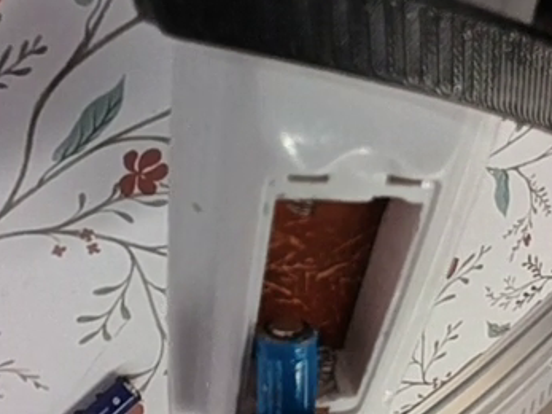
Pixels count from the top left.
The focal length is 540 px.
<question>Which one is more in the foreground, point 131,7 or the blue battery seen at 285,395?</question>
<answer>The blue battery seen at 285,395, I think.</answer>
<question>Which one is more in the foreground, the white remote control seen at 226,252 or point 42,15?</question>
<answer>The white remote control seen at 226,252, I think.</answer>
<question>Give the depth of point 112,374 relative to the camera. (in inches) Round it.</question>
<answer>7 inches, roughly.</answer>
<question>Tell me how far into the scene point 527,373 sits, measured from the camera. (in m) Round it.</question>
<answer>Roughly 0.33 metres.</answer>
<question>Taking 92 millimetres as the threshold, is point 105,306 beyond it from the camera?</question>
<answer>yes</answer>
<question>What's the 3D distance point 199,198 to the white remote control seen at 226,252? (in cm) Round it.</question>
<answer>Around 1 centimetre, point to point.</answer>
